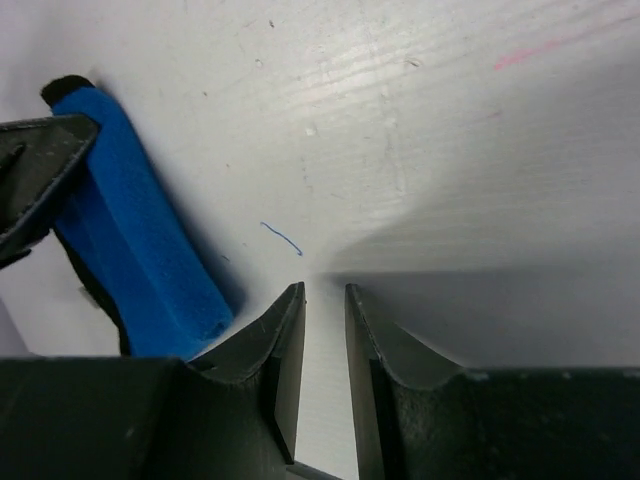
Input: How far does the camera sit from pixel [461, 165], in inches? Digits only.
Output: 4.3
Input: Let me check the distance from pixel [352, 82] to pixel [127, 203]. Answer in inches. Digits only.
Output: 5.1
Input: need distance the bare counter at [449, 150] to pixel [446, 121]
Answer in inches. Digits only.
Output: 0.3
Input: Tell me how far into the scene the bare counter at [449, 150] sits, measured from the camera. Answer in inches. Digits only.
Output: 4.4
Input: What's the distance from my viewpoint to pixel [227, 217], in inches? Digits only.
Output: 7.2
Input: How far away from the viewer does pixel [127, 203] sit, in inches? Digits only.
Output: 7.5
